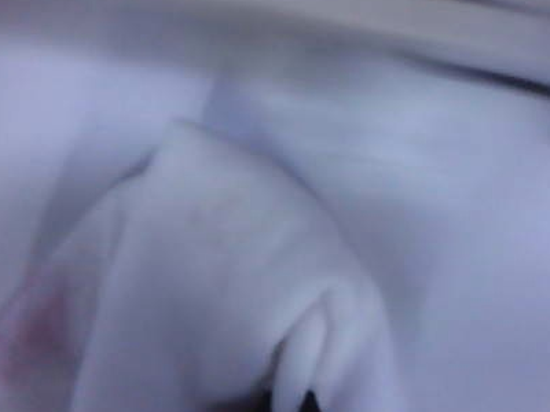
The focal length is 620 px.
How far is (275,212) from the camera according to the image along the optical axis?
4.02 inches

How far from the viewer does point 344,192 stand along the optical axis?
10.4cm

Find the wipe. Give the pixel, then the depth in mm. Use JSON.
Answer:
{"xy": [202, 290], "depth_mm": 102}

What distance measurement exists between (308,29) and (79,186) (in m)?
0.044

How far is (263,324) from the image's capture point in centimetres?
10.1

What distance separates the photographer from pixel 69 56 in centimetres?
9.7

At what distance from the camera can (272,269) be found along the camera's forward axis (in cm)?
10.2

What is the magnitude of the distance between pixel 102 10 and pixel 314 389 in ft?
0.222

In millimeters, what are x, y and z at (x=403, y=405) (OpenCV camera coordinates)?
(22, 34, 109)

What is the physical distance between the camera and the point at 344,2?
0.103m

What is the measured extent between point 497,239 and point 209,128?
0.055 metres

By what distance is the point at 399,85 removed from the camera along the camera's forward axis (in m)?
0.105

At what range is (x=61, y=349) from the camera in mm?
103

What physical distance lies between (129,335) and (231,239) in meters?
0.021

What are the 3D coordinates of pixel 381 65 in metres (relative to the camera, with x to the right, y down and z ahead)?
(0.018, -0.024, 0.104)
